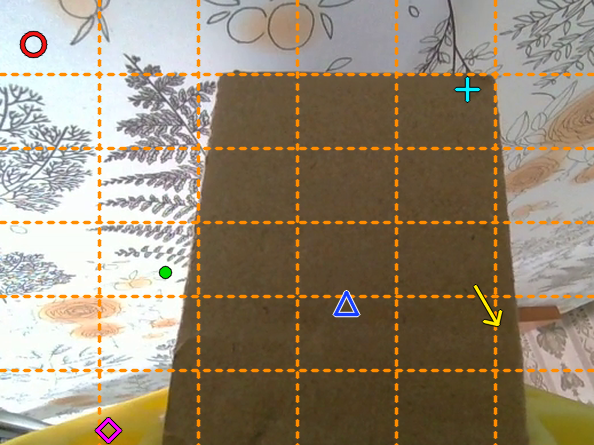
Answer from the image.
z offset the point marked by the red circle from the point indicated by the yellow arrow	1.2 inches
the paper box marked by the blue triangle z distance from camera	2.7 inches
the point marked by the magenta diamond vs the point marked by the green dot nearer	The point marked by the magenta diamond
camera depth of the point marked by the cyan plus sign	3.0 inches
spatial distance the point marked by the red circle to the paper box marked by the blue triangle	3.3 inches
